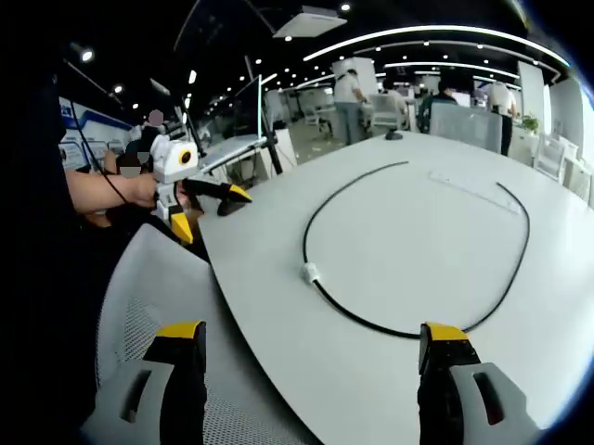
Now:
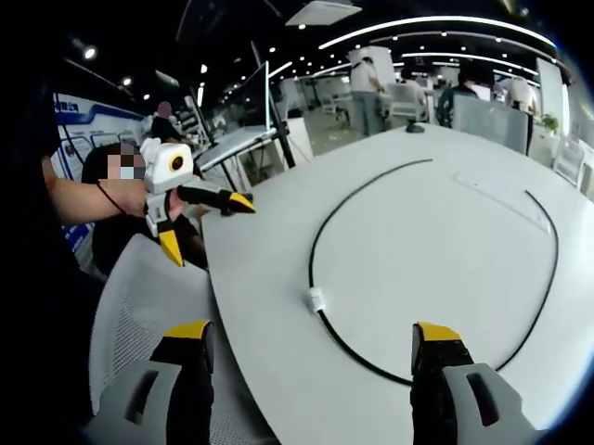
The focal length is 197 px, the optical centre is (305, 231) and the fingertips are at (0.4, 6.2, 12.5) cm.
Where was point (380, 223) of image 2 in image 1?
[364, 214]
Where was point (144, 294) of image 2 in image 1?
[152, 283]
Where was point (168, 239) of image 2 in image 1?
[180, 219]
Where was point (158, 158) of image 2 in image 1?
[169, 152]
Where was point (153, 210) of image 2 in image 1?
[164, 197]
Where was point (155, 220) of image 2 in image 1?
[167, 204]
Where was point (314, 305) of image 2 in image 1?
[309, 276]
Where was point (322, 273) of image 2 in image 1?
[315, 252]
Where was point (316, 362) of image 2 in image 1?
[315, 325]
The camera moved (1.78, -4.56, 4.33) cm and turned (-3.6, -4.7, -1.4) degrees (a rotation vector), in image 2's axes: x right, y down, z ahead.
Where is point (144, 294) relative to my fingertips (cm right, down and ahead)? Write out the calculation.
Match in image 1: (152, 283)
Lens distortion: too large to triangulate
Depth ≈ 20.0 cm
Right of the camera ≈ -23.2 cm
Down from the camera ≈ 9.1 cm
Offset = (right, down, depth) - fingertips = (-23.2, 9.1, 20.0) - (0.4, 6.2, 12.5) = (-23.6, 2.9, 7.5) cm
If I closed now, would that point be between the fingertips? no
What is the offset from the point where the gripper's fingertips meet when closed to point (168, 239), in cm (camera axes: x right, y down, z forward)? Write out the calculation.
Match in image 1: (180, 219)
Lens distortion: too large to triangulate
Depth ≈ 19.4 cm
Right of the camera ≈ -16.5 cm
Down from the camera ≈ 1.0 cm
Offset = (right, down, depth) - fingertips = (-16.5, 1.0, 19.4) - (0.4, 6.2, 12.5) = (-16.9, -5.2, 6.9) cm
If I closed now, would that point be between the fingertips? no
